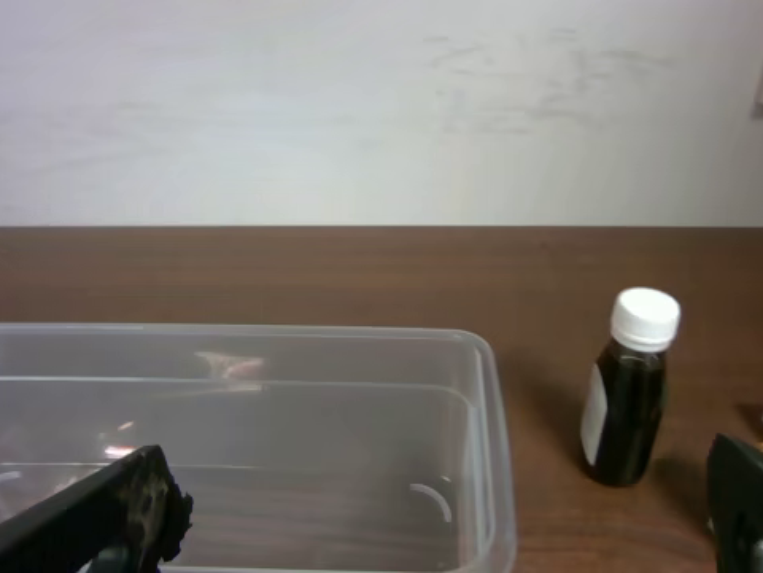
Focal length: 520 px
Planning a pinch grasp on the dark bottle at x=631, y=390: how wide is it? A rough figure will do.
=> roughly 4 centimeters
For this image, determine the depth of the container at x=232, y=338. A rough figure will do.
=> roughly 27 centimeters
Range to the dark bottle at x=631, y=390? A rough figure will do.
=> roughly 27 centimeters
